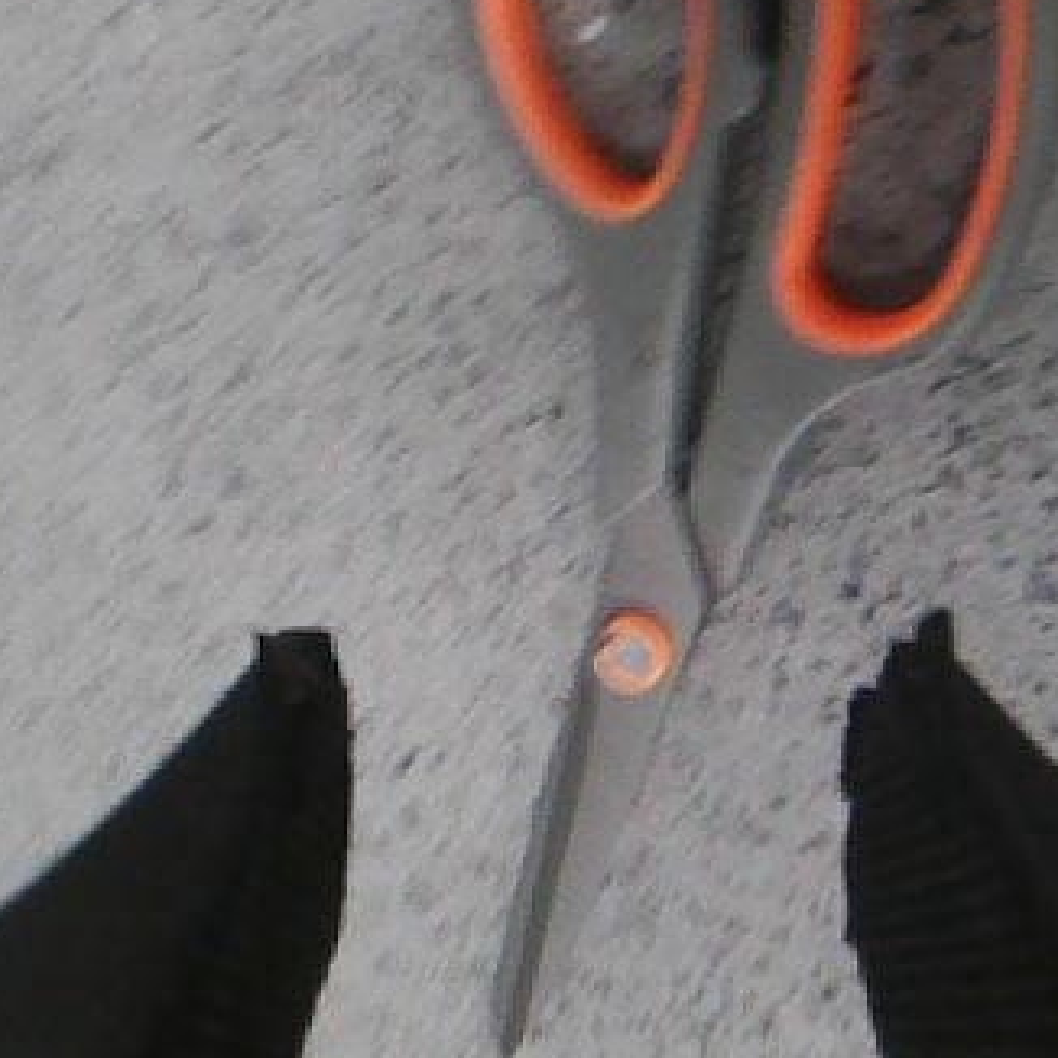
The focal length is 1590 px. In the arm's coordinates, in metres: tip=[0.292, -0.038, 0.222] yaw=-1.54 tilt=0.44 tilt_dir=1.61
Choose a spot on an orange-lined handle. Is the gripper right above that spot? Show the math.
Orange-lined handle: pixel (572, 157)
Going straight down, the gripper lands at: (910, 347)
Offset right in the image ≈ -0.048 m
Offset up in the image ≈ 0.015 m
Image right, in the arm's axes = (cos(yaw), sin(yaw)) = (cos(-1.54), sin(-1.54)) = (0.031, -1.000)
Image up, in the arm's axes = (-sin(yaw), cos(yaw)) = (1.000, 0.031)
Move = offset right × image right + offset up × image up = -0.048 × (0.031, -1.000) + 0.015 × (1.000, 0.031) = (0.014, 0.048) m
New position = tip + move = (0.292, -0.038) + (0.014, 0.048) = (0.306, 0.010) m
Distance to move = √(0.014² + 0.048²) = 0.050 m
Lined up (within 0.02 m)? 0.050 ≥ 0.02, so no
